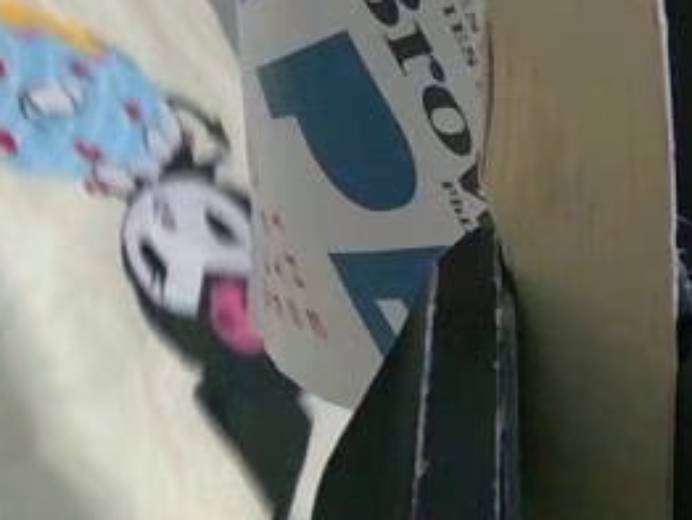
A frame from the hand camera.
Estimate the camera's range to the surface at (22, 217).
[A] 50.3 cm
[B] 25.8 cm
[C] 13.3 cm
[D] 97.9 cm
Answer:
[A] 50.3 cm
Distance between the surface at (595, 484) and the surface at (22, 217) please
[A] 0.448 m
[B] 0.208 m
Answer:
[A] 0.448 m
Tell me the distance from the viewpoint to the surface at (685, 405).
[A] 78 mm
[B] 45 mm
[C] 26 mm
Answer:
[A] 78 mm
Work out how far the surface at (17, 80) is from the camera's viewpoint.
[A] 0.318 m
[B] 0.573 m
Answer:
[B] 0.573 m
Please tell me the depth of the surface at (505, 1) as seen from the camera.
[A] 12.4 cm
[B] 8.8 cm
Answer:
[B] 8.8 cm
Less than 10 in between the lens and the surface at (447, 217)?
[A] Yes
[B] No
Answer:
[A] Yes
